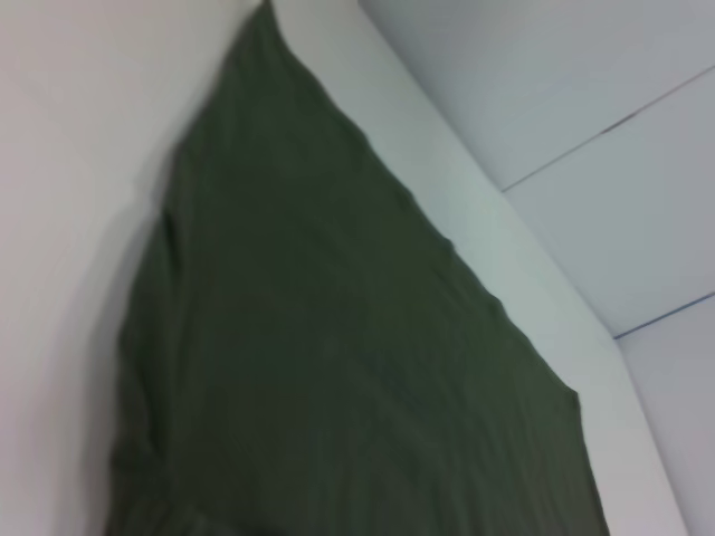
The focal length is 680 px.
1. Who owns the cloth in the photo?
The photo can't tell us that.
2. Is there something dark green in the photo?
Yes, there is.
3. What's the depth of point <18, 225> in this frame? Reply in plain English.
Estimated at 0.237 metres.
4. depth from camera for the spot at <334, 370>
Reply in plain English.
I'd estimate 0.356 metres.
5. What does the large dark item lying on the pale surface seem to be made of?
It seems to be made of soft fabric.
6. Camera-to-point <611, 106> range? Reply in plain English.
Around 0.847 metres.
